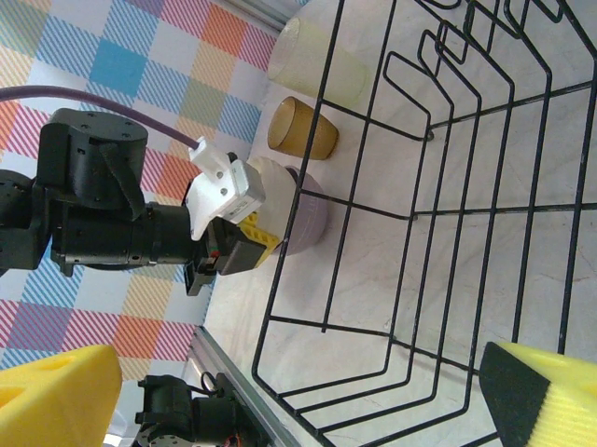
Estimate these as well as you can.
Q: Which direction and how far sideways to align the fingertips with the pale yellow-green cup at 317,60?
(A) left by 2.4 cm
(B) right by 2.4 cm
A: (B)
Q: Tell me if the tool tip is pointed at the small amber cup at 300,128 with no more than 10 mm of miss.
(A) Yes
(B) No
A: (B)
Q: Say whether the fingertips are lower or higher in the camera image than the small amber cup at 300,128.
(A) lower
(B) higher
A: (A)
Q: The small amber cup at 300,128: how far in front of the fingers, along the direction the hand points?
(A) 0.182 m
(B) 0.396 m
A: (B)
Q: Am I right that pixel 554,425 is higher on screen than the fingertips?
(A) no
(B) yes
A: (A)
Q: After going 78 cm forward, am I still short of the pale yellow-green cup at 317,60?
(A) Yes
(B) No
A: (B)
